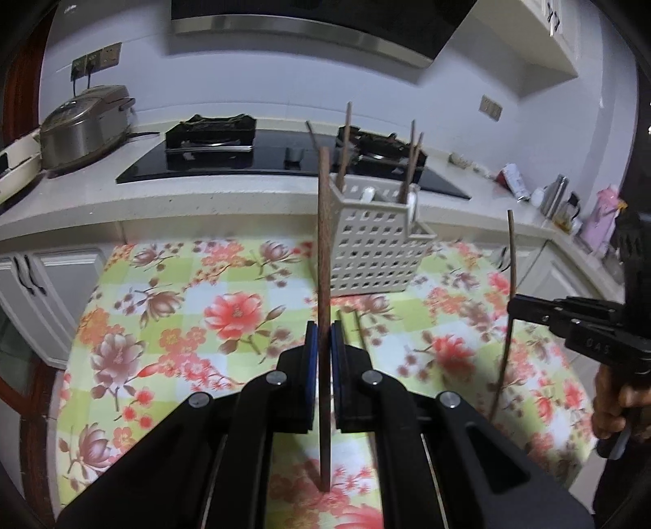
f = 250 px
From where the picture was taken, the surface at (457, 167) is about 97 centimeters away.
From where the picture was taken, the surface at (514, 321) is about 37 centimeters away.
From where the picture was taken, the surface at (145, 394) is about 18 centimeters away.
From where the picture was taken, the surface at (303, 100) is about 75 centimeters away.
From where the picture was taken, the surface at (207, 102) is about 66 centimeters away.
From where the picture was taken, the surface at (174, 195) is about 31 centimeters away.
